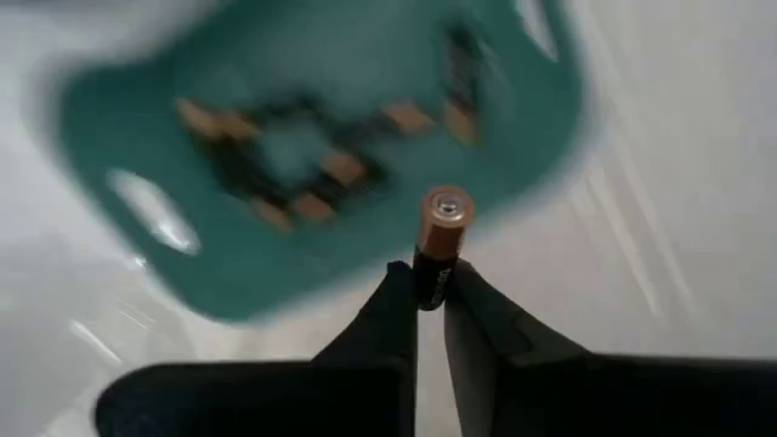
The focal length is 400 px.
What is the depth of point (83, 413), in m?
0.280
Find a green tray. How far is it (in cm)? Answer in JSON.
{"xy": [355, 50], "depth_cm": 16.4}
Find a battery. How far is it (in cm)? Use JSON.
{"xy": [449, 205], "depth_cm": 6.2}
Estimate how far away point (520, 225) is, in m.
0.193
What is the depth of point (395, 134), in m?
0.176
